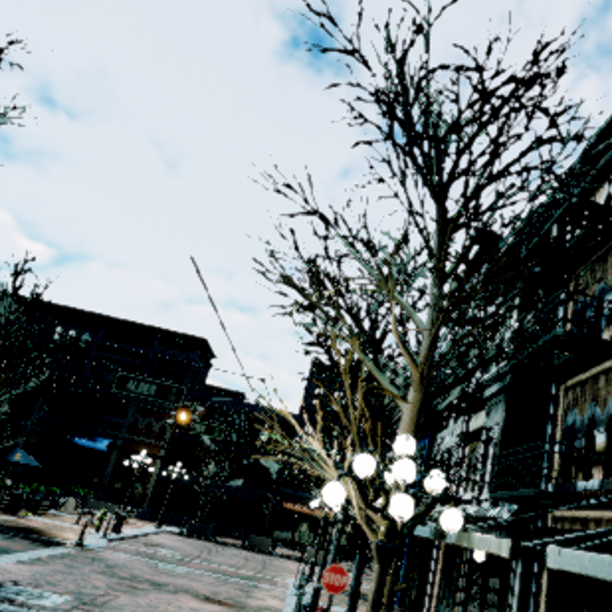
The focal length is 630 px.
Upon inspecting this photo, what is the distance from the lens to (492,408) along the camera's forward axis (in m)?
18.7

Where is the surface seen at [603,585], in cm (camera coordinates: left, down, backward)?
(-495, 455, -1037)

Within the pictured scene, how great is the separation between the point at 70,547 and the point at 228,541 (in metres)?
18.5

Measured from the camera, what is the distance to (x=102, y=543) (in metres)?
27.5

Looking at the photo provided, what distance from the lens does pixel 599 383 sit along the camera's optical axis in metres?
11.7

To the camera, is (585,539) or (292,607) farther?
(292,607)

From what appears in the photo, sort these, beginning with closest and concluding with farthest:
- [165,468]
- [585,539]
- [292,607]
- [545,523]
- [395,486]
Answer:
[395,486]
[585,539]
[545,523]
[292,607]
[165,468]

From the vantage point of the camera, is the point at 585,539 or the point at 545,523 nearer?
the point at 585,539

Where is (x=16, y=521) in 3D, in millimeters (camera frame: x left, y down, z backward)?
(11127, 8315, -28273)

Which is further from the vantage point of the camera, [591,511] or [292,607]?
[292,607]

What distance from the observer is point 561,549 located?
4.80m

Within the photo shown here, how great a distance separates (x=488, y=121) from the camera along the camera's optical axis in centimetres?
813

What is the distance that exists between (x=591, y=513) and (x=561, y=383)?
332 centimetres

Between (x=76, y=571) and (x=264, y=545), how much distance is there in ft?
70.8

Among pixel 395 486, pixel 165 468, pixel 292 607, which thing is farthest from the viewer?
pixel 165 468

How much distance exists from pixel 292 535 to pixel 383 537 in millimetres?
44301

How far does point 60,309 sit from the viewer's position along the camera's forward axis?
50.1 metres

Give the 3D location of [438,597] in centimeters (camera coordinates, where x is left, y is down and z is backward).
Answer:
(-441, 913, -2087)

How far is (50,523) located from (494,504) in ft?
69.6

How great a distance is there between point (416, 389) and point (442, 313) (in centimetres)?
127

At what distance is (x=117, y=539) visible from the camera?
30.2 meters

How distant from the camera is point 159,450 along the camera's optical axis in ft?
155

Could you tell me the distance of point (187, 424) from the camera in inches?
841
